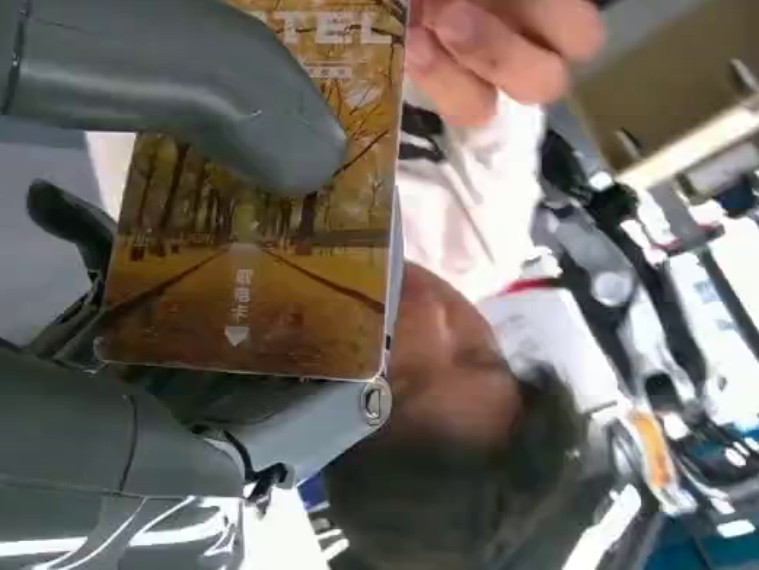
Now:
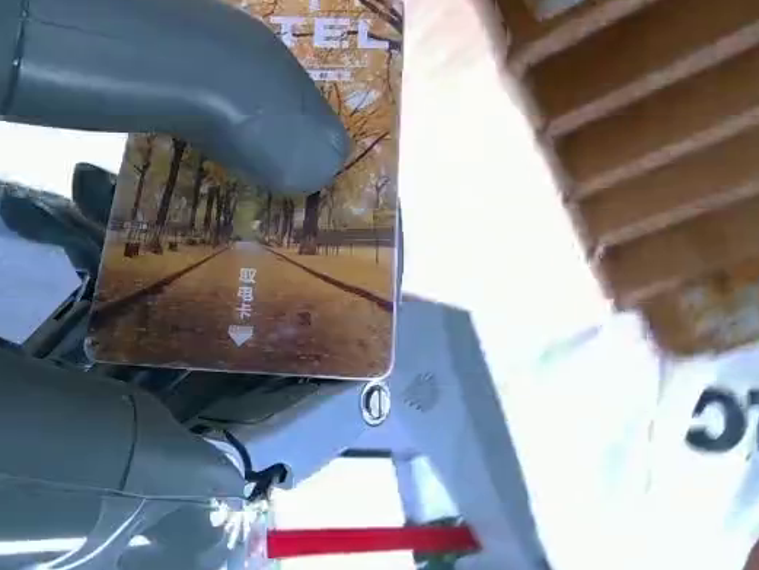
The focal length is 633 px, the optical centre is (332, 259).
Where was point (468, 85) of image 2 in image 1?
out of view
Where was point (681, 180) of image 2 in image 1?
out of view
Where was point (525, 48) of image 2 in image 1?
out of view
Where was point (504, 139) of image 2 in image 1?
out of view
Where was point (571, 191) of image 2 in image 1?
out of view
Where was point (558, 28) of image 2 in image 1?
out of view
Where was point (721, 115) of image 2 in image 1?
out of view
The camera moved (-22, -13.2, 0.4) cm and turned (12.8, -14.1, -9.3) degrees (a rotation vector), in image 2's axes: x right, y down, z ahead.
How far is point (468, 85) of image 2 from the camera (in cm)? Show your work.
In image 1: out of view, so can't triangulate
Depth ≈ 29.6 cm
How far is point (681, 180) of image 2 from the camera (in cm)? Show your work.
In image 1: out of view, so can't triangulate
Depth ≈ 20.0 cm
